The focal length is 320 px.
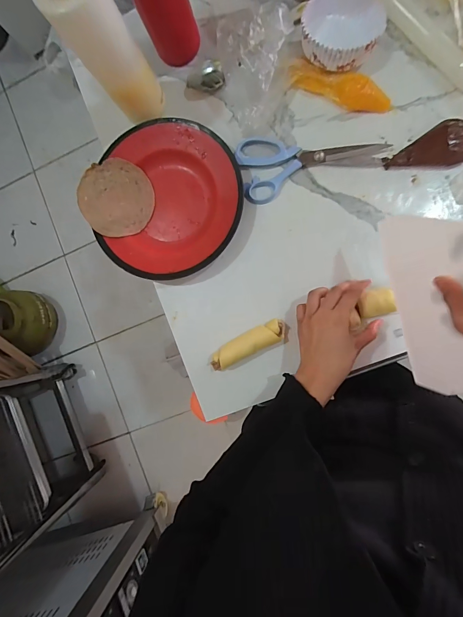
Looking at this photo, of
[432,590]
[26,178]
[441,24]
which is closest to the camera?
[432,590]

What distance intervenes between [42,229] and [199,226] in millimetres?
1297

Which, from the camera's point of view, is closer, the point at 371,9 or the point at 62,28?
the point at 62,28

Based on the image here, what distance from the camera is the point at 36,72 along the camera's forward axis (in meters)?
1.402

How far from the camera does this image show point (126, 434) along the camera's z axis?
1384 millimetres

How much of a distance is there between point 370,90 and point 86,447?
4.885 ft

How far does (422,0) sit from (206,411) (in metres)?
0.595

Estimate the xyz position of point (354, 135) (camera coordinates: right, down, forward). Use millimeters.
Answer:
(163, -230, 428)

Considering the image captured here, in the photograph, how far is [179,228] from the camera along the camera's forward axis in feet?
1.517

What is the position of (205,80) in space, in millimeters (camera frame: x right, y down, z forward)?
(-36, -319, 449)

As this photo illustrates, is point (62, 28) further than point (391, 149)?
No

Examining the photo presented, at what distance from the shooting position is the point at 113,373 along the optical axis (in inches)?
55.17

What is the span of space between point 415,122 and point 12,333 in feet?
4.464

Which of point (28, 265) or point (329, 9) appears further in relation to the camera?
point (28, 265)

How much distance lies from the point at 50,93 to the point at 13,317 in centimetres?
99.7

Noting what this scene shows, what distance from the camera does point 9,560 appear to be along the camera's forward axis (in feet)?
2.800

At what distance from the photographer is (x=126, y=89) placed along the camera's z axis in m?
0.403

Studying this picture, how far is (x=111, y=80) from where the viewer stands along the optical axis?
0.384 m

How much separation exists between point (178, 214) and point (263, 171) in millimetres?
134

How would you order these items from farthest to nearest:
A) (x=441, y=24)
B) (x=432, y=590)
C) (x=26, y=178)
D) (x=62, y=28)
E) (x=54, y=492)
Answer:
1. (x=26, y=178)
2. (x=54, y=492)
3. (x=441, y=24)
4. (x=62, y=28)
5. (x=432, y=590)

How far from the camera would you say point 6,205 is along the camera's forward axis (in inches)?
57.14

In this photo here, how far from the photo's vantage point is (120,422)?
1399mm

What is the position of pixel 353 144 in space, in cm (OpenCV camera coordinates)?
(16.3, -22.0, 43.1)
